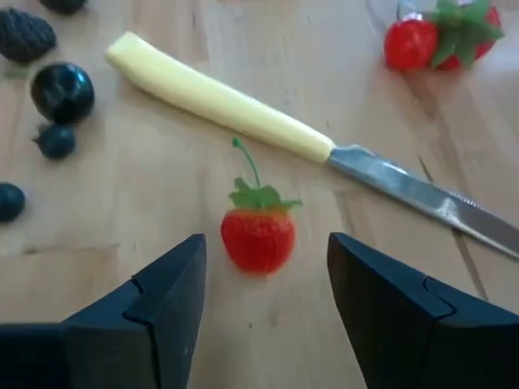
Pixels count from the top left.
Suppose a calibration error shifted a marker from the red strawberry at (467, 22) to the tiny dark berry at (1, 199). In which direction is the shift, left or right?

left

Hit the tiny dark berry at (1, 199) from its left side, as seen in the image: would it move toward the picture's middle?

yes

If only the left half of the picture were kept, would the red strawberry at (467, 22) be cropped out?

yes

